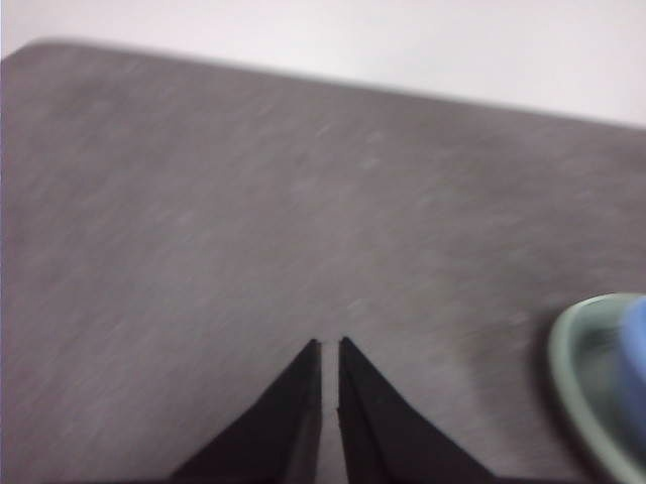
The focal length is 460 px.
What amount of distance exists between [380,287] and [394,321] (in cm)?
3.3

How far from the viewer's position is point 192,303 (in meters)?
0.288

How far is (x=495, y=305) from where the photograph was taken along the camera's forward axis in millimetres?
340

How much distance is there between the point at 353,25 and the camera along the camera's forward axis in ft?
2.165

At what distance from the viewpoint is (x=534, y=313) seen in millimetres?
341

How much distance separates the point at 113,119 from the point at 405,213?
308 mm

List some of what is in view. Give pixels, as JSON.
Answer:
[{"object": "bowl", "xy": [634, 363]}]

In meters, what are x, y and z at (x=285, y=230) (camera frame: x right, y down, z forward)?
(-0.037, -0.010, 0.368)

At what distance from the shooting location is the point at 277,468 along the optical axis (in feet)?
0.232

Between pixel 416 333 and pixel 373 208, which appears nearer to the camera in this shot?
pixel 416 333

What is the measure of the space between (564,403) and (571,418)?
0.40 inches

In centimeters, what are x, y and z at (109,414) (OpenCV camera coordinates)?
(-10.6, 8.3, 22.1)

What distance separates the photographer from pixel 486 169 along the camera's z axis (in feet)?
1.754

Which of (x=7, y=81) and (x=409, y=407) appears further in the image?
(x=7, y=81)

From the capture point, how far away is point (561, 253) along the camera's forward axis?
416mm

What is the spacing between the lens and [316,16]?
64.8 centimetres

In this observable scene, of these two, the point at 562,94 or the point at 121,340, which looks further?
the point at 562,94

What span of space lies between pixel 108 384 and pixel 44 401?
0.028 meters
